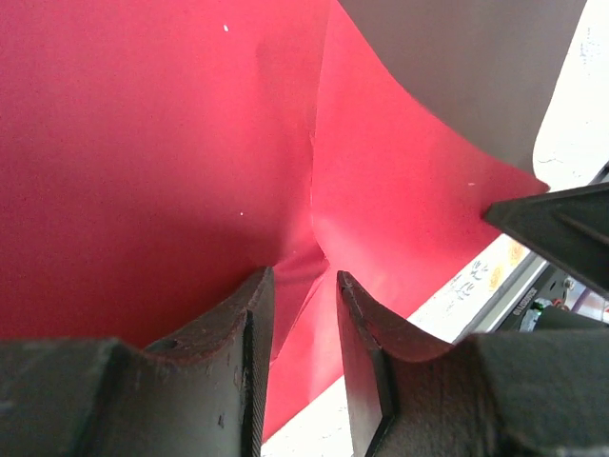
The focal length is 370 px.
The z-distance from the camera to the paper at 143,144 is 12.2 centimeters.
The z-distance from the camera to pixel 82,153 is 11.3 centimeters.
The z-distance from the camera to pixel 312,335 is 18.5 centimeters.
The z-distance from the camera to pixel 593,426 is 2.9 centimeters.
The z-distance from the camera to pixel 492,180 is 24.2 centimeters.
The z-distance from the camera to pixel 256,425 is 10.0 centimeters.
